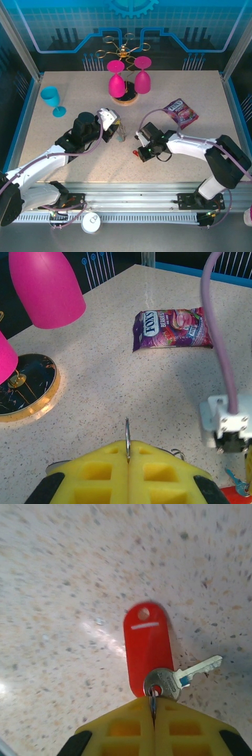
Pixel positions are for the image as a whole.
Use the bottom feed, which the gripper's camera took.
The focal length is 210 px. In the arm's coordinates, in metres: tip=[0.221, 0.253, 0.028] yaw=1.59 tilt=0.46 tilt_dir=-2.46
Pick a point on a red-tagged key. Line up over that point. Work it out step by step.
Red-tagged key: at (185, 673)
Spot straight below the gripper: (164, 693)
Offset right in the picture ≈ 0.012 m
Offset up in the picture ≈ 0.013 m
Picture right, in the arm's axes = (cos(yaw), sin(yaw)) = (cos(1.59), sin(1.59)) = (-0.019, 1.000)
Picture up, in the arm's axes = (-sin(yaw), cos(yaw)) = (-1.000, -0.019)
Move = offset right × picture right + offset up × picture up = 0.012 × (-0.019, 1.000) + 0.013 × (-1.000, -0.019) = (-0.013, 0.012) m
New position = tip + move = (0.221, 0.253) + (-0.013, 0.012) = (0.208, 0.265) m
Distance to move = √((-0.013)² + 0.012²) = 0.018 m
Lined up already (within 0.02 m)? 0.018 < 0.02, so yes
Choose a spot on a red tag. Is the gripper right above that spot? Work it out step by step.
Red tag: at (146, 641)
Spot straight below the gripper: (164, 693)
Offset right in the picture ≈ -0.006 m
Offset up in the picture ≈ 0.028 m
Picture right, in the arm's axes = (cos(yaw), sin(yaw)) = (cos(1.59), sin(1.59)) = (-0.019, 1.000)
Picture up, in the arm's axes = (-sin(yaw), cos(yaw)) = (-1.000, -0.019)
Move = offset right × picture right + offset up × picture up = -0.006 × (-0.019, 1.000) + 0.028 × (-1.000, -0.019) = (-0.028, -0.007) m
New position = tip + move = (0.221, 0.253) + (-0.028, -0.007) = (0.193, 0.246) m
Distance to move = √((-0.028)² + (-0.007)²) = 0.029 m
Lined up (within 0.02 m)? 0.029 ≥ 0.02, so no
